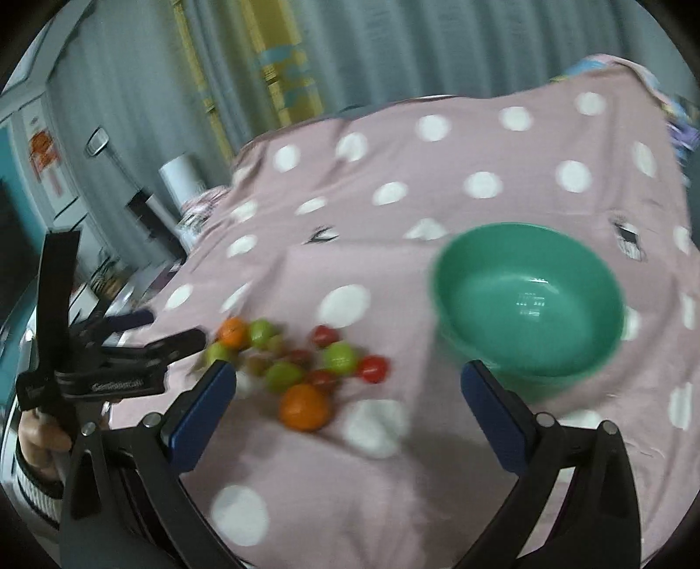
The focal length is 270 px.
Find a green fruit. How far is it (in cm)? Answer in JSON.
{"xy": [339, 356], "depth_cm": 24.8}
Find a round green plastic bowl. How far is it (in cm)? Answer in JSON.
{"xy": [526, 301], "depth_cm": 27.0}
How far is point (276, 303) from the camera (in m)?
0.39
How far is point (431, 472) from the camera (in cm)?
15.3
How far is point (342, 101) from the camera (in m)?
0.85
